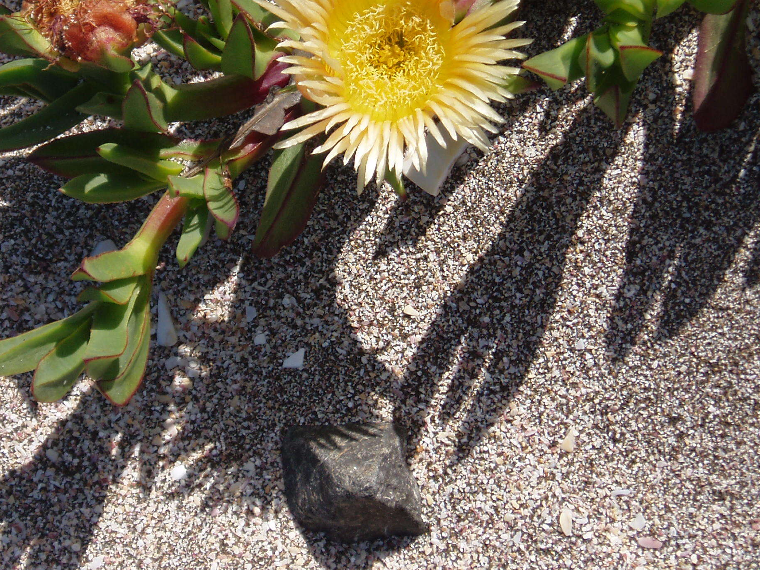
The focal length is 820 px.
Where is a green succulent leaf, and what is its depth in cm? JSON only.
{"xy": [88, 155], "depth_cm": 24.8}
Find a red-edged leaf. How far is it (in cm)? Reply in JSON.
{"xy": [288, 199], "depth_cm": 25.4}
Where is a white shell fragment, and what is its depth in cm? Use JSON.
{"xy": [437, 162], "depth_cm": 27.3}
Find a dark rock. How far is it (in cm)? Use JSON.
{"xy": [350, 481], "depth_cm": 26.0}
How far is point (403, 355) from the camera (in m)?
0.28
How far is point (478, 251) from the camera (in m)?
0.28
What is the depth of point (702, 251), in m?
0.27
